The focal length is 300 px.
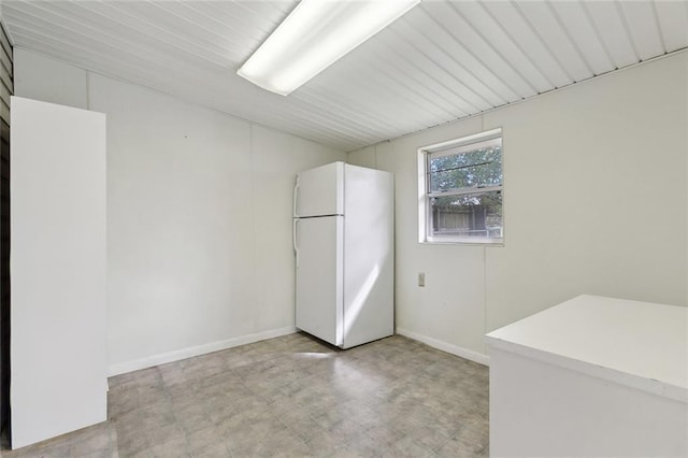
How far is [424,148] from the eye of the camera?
3.35 m

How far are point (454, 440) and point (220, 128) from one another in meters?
3.28

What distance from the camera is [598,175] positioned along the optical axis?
7.09ft

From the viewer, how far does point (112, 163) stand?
8.35 ft

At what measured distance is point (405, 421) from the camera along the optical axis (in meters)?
1.94

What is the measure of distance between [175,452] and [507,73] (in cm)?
320

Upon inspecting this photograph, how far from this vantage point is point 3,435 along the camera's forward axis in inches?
70.5

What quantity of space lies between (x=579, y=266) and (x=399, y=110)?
6.41 feet

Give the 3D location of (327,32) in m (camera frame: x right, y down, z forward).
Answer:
(-0.10, -1.14, 1.76)

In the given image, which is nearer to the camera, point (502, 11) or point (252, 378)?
point (502, 11)

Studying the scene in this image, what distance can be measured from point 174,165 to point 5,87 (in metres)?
1.12

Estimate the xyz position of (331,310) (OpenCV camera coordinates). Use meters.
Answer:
(-0.13, 0.83, 3.10)

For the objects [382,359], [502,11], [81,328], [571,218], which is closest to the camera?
[502,11]

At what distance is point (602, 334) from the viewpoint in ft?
3.83

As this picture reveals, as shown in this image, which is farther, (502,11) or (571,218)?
(571,218)

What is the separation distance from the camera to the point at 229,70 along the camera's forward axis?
2273mm

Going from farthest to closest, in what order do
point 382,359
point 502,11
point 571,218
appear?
point 382,359 > point 571,218 > point 502,11

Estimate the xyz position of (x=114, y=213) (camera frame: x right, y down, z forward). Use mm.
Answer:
(-1931, -131, 2545)

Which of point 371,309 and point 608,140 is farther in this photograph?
point 371,309

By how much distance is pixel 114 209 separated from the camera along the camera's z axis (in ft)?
8.35

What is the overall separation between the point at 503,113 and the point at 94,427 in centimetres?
382

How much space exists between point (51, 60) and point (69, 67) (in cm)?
10

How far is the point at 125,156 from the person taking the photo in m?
2.60
